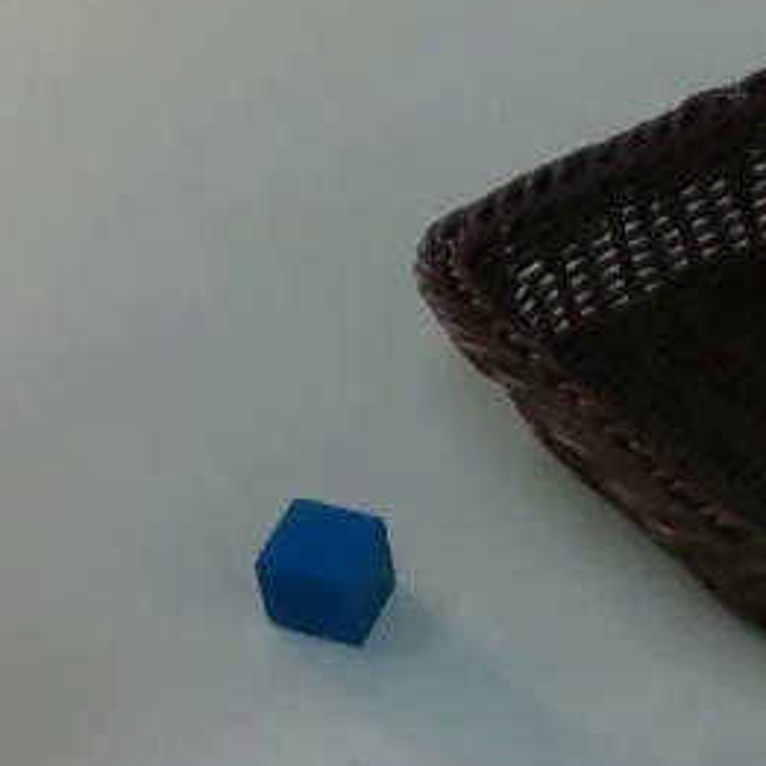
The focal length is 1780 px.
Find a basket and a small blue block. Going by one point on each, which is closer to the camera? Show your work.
Basket: at (761, 309), depth ≈ 59.3 cm
Small blue block: at (324, 564), depth ≈ 50.0 cm
Depths: 50.0 < 59.3
Answer: small blue block
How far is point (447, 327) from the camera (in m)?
0.512
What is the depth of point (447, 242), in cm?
53.6
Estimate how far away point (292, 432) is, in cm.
58.0
